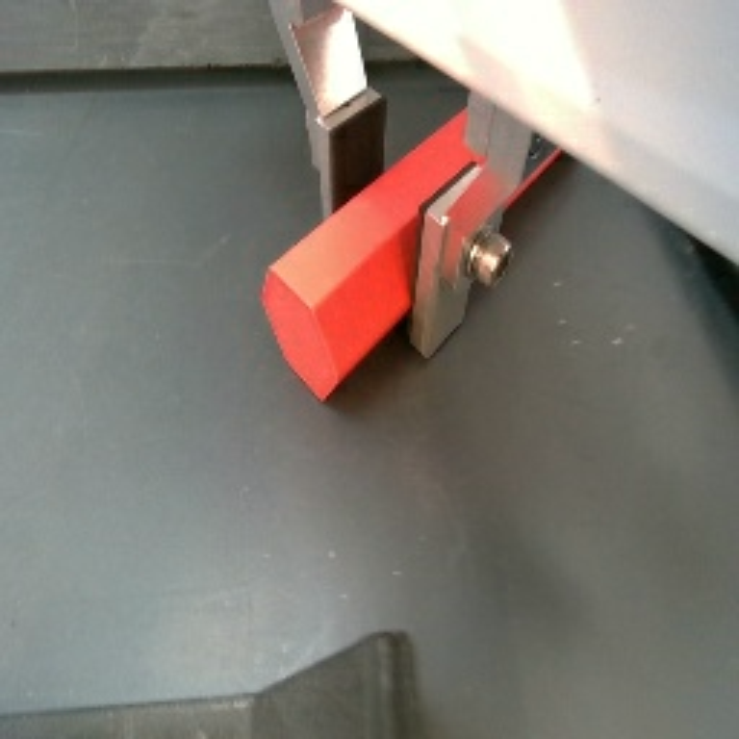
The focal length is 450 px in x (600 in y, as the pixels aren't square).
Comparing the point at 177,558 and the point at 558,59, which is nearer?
the point at 558,59

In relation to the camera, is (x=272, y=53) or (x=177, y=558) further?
(x=272, y=53)

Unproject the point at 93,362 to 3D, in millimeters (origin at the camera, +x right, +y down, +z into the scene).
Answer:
(-84, -2, 142)

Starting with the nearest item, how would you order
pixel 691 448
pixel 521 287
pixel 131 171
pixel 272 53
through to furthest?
pixel 691 448
pixel 521 287
pixel 131 171
pixel 272 53

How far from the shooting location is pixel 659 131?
2.37 inches

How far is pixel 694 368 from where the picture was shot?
0.14 m

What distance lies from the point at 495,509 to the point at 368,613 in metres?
0.04

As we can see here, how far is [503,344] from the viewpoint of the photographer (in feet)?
0.47

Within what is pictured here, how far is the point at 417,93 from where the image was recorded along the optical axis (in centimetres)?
21.6

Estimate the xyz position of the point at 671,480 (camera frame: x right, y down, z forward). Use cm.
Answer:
(8.3, 2.2, 12.0)

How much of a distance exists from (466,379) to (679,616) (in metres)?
0.07

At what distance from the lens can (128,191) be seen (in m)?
0.18

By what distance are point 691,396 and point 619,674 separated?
0.07 m

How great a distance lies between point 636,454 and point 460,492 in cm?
5.1

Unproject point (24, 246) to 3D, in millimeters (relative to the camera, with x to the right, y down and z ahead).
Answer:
(-127, -36, 168)

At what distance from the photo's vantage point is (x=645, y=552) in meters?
0.11

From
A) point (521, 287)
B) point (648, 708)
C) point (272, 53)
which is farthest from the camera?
point (272, 53)

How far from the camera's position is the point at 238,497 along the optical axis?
0.12 meters

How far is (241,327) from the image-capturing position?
0.15 meters

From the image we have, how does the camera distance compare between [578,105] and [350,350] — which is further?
[350,350]

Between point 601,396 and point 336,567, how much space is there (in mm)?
86

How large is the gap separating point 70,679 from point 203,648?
29 mm

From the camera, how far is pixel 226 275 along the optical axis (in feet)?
0.52
